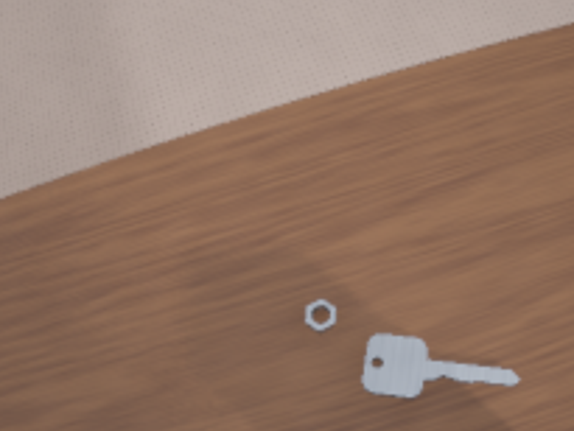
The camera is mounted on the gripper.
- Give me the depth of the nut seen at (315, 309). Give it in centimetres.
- about 24.5 cm
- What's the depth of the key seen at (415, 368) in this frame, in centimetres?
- about 23.1 cm
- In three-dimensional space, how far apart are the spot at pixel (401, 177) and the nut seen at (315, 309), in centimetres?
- about 6.0 cm
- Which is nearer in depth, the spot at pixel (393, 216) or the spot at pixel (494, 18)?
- the spot at pixel (393, 216)
